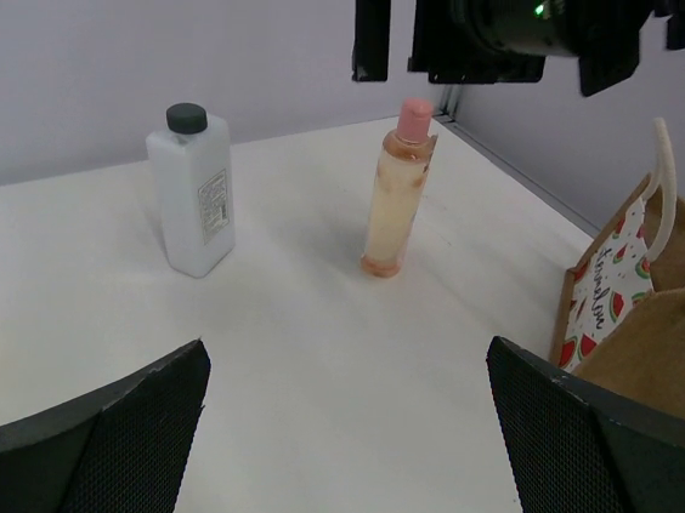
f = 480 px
How much distance separates the camera from the bag at pixel (649, 338)?
0.411 m
How much distance separates the camera from the bottle at pixel (187, 154)?
0.423 m
What is the true length of the bottle at pixel (187, 154), not its size in pixels?
0.180 m
